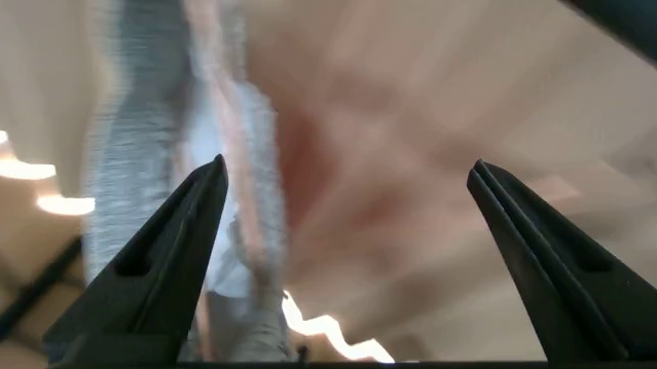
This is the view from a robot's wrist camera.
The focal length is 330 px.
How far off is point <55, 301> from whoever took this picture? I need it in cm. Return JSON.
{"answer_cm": 77.3}
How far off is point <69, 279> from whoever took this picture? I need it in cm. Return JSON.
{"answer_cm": 80.1}
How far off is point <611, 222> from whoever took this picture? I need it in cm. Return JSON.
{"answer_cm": 41.0}
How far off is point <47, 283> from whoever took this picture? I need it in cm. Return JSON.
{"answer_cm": 78.0}
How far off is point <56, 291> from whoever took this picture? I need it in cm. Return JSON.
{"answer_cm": 78.0}
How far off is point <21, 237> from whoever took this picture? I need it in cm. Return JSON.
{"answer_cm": 78.6}
